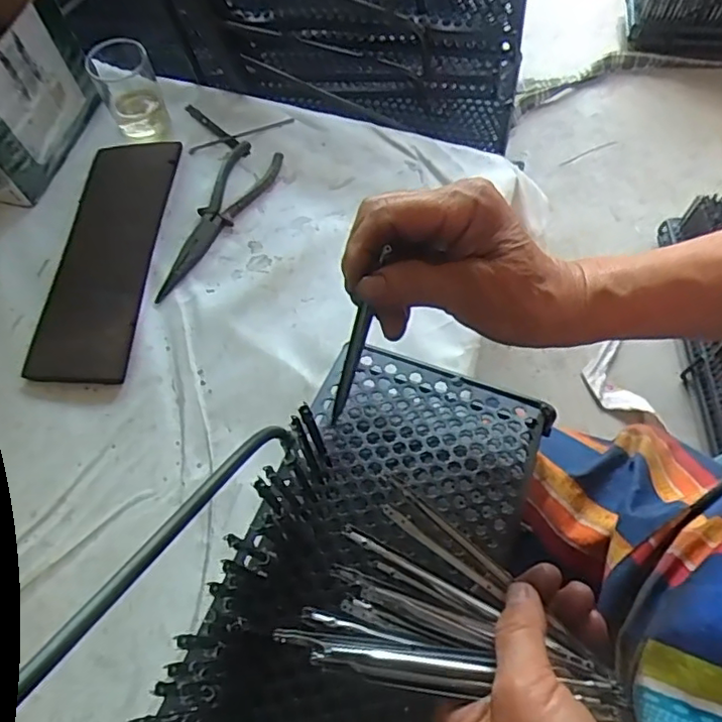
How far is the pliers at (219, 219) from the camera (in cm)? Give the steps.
Edge pixels: (282, 162), (156, 296)
True span across the line of sight ~ 17.2 cm
Span in the image = sqrt((282 - 156)**2 + (296 - 162)**2) = 184 px
Focal length ~ 600 px
Distance = focal length * true span / span in the image = 600 * 17.2 / 184 = 56.1 cm
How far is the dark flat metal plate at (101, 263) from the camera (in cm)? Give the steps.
Edge pixels: (130, 145), (71, 383)
True span across the line of sight ~ 22.2 cm
Span in the image = sqrt((130 - 71)**2 + (383 - 145)**2) = 245 px
Distance = focal length * true span / span in the image = 600 * 22.2 / 245 = 54.4 cm
